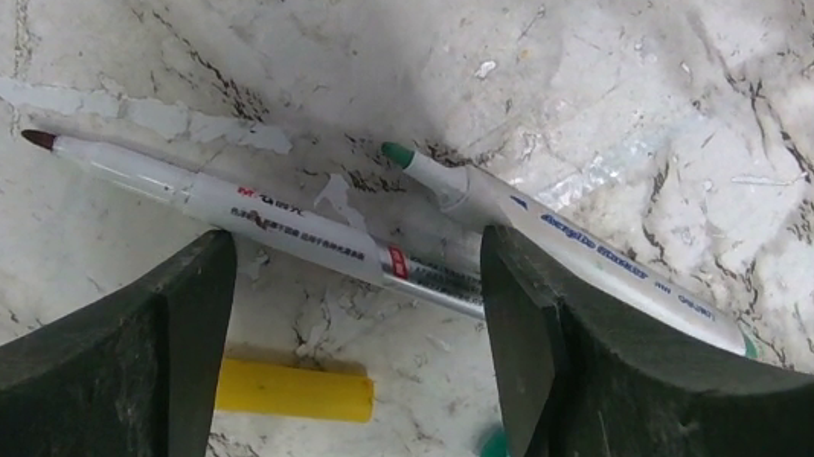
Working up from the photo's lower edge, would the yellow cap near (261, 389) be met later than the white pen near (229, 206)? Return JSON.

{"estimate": "no"}

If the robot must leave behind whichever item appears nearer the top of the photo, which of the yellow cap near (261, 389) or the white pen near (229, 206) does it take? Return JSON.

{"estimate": "the yellow cap"}

